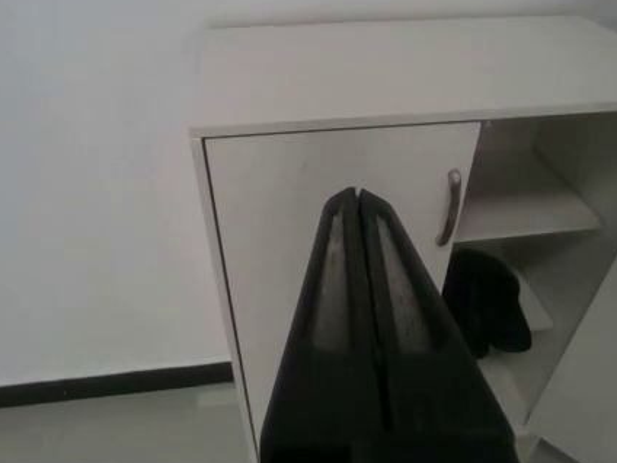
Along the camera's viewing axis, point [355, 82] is 0.42 m out.
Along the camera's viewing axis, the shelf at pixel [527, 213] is 0.60 m out.
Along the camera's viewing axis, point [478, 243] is 0.85 m out.
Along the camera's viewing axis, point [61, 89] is 0.60 m out.
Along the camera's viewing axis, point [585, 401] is 0.69 m out.
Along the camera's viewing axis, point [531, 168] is 0.70 m out.
